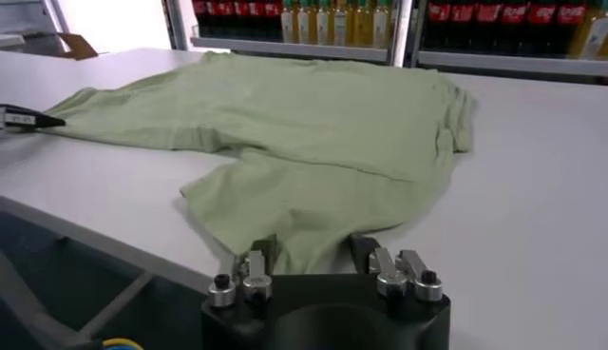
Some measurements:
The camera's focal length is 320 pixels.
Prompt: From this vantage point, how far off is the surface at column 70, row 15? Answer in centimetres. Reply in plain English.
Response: From the lens, the surface at column 70, row 15 is about 251.8 cm away.

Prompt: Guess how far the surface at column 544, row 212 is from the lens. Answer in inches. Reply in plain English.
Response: Looking through the camera, the surface at column 544, row 212 is about 9.5 in away.

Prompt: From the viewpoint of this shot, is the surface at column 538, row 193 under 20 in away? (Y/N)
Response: Y.

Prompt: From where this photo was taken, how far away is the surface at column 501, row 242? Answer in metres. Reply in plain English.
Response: The surface at column 501, row 242 appears at a camera distance of 0.217 m.

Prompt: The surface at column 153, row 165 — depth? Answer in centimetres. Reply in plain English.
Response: From the viewpoint of this photo, the surface at column 153, row 165 is 30.8 cm away.

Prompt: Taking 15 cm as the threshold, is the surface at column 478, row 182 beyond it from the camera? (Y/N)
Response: Y.

